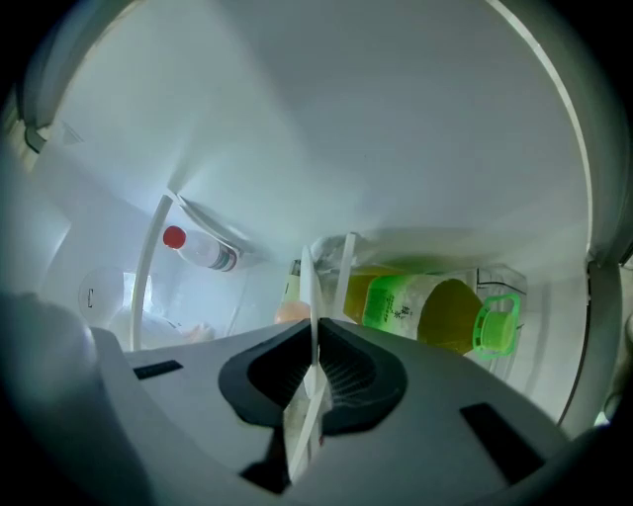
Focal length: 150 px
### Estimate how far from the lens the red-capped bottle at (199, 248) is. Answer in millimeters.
Its depth is about 216 mm.

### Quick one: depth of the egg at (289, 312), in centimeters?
Roughly 12.8 cm.

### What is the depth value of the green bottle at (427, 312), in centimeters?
Depth: 11.0 cm.

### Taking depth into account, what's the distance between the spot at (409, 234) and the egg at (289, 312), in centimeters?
The distance is about 12.6 cm.

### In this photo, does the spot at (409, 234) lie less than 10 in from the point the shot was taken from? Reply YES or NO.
YES

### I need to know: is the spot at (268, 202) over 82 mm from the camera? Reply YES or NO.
YES

